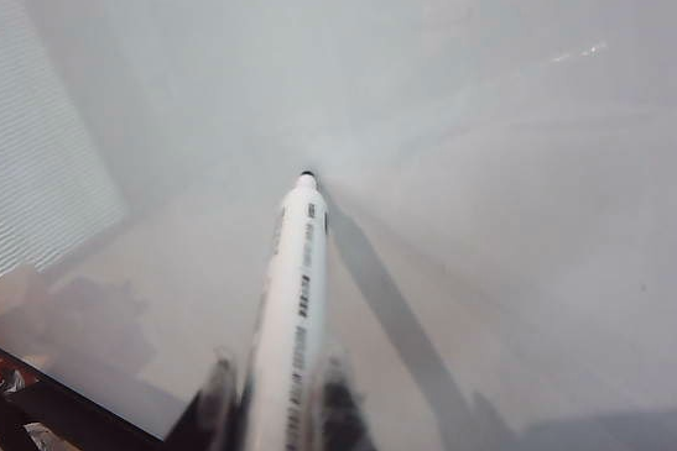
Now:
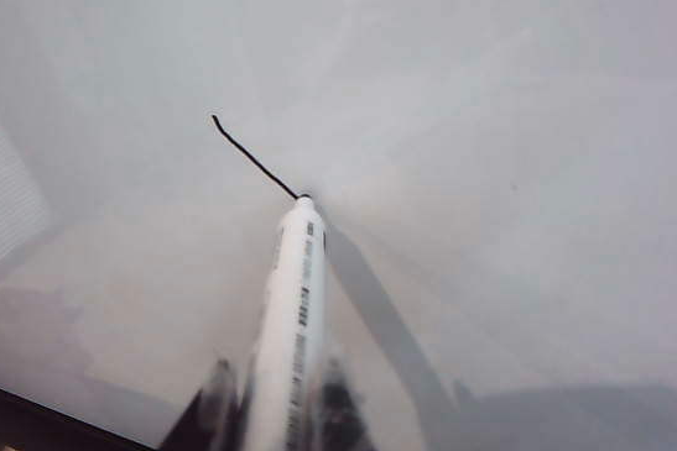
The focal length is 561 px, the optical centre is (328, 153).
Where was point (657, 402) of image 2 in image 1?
out of view
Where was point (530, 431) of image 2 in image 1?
out of view
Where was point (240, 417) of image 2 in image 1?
on the gripper
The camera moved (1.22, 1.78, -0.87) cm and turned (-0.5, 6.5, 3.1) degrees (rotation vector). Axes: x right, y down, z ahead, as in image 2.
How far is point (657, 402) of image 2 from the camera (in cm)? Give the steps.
Match in image 1: out of view, so can't triangulate
Estimated depth ≈ 15.9 cm
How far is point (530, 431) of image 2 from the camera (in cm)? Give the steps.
Match in image 1: out of view, so can't triangulate
Estimated depth ≈ 18.9 cm
